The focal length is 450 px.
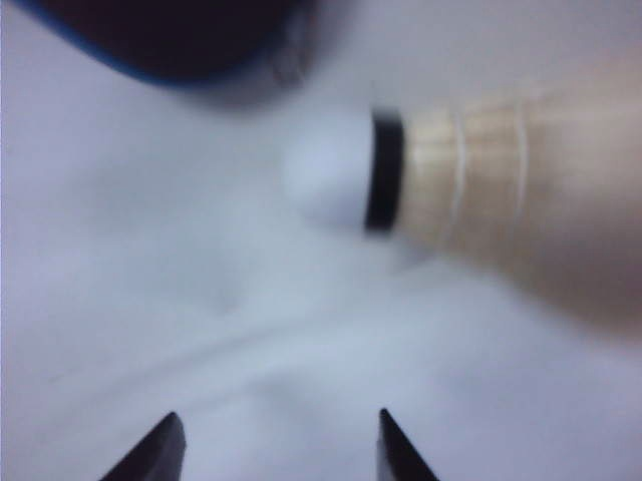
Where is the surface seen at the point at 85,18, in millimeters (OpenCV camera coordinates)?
(-37, -34, 70)

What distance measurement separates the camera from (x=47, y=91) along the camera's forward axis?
95mm

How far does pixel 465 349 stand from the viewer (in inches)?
6.00

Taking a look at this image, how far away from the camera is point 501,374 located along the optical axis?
161 millimetres

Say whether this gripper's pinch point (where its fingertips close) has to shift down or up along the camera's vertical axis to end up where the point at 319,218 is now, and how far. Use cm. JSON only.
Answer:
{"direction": "up", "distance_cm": 4.2}

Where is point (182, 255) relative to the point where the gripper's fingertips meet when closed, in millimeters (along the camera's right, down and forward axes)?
(-28, -33, 20)

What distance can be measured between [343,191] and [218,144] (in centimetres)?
3.4

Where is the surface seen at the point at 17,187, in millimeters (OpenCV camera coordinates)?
(-68, -11, 101)

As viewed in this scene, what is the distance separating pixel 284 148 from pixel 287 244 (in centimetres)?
2.6

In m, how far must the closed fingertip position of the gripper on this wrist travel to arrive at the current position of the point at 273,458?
0.068

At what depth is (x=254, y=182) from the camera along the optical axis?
0.370 ft

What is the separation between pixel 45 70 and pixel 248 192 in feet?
0.159

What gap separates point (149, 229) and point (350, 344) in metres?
0.068

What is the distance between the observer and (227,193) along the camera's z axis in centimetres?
11.2

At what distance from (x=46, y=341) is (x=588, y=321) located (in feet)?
0.555

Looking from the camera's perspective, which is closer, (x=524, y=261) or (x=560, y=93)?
(x=560, y=93)

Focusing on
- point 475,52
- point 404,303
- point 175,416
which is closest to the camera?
point 175,416

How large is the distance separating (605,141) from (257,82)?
10.0 centimetres

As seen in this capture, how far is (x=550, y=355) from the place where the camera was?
6.43 inches

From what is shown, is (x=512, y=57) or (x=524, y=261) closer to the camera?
(x=512, y=57)

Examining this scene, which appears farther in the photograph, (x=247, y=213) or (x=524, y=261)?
(x=524, y=261)

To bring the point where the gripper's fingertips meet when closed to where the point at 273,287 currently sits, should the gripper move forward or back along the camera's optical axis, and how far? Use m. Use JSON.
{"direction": "forward", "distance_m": 0.030}

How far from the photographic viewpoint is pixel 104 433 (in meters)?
0.133

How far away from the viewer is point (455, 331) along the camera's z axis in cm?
14.8

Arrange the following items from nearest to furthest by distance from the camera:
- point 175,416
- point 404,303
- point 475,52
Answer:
point 175,416, point 475,52, point 404,303

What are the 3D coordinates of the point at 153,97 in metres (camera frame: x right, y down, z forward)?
(-0.038, -0.031, 0.100)

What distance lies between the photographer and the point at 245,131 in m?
0.107
